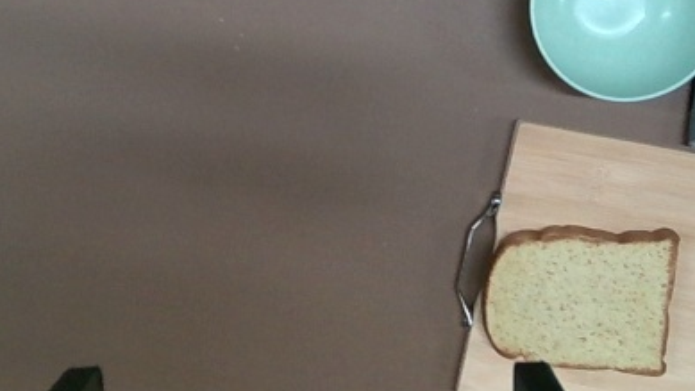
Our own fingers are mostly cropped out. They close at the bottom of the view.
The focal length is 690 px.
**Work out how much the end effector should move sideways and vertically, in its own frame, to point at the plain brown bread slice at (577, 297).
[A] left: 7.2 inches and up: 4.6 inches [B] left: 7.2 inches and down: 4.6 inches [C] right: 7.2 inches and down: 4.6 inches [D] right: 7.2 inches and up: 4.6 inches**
C

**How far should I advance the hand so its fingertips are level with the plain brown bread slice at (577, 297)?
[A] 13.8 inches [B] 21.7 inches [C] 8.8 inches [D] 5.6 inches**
A

